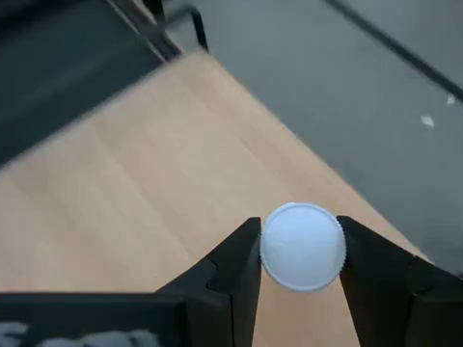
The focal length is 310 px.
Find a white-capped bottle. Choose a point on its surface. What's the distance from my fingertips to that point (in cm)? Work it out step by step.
Where the fingertips would meet: pixel (297, 228), depth ≈ 10.9 cm
White-capped bottle: pixel (301, 245), depth ≈ 9.2 cm
Ahead = object depth - fingertip depth = 9.2 - 10.9 = -1.7 cm
Right of the fingertips ≈ 0.0 cm
Down from the fingertips ≈ 0.2 cm
Straight-line distance = √(ahead² + right² + down²) = √((-1.7)² + 0.0² + 0.2²) = 1.7 cm
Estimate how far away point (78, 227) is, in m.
0.173
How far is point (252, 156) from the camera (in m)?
0.189
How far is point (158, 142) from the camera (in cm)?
19.4
